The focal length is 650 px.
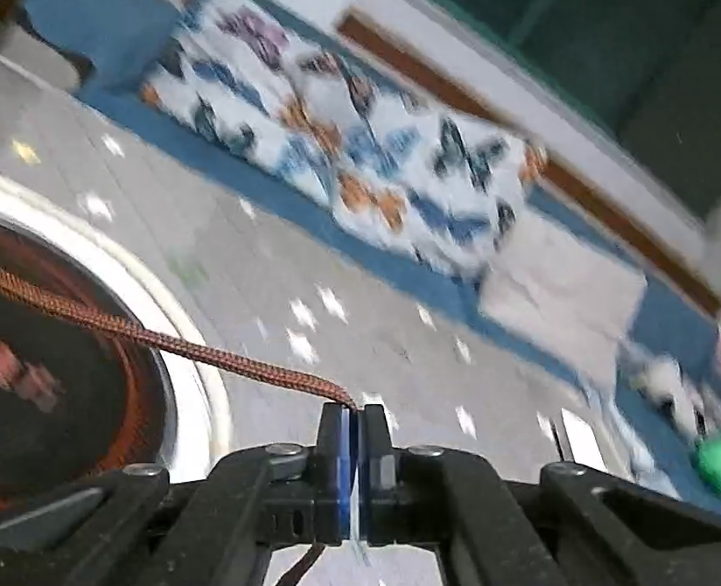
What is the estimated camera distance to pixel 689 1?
2566 mm

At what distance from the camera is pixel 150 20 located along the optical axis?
149.6 centimetres

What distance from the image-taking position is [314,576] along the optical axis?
0.30 metres

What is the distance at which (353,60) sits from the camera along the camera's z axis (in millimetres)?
1841

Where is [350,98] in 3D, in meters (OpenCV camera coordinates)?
(-0.028, -0.561, 1.820)

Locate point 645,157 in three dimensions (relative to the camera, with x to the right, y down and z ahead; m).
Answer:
(1.397, -0.648, 2.918)

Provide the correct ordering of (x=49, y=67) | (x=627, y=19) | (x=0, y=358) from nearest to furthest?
(x=0, y=358), (x=49, y=67), (x=627, y=19)

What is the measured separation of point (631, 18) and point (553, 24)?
1.292 ft

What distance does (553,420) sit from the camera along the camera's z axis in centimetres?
63.9

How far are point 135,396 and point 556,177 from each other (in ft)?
8.09

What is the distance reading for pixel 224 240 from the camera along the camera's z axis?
51.9cm

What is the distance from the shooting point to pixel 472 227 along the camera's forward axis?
1.97 metres

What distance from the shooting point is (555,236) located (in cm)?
205.9

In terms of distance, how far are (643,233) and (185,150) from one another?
207.1 centimetres

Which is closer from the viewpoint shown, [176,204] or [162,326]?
[162,326]

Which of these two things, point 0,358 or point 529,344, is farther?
point 529,344

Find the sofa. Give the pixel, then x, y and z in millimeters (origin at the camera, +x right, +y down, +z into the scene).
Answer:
(349, 146), at (-31, -424, 1852)

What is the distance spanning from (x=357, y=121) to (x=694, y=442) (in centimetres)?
159.7
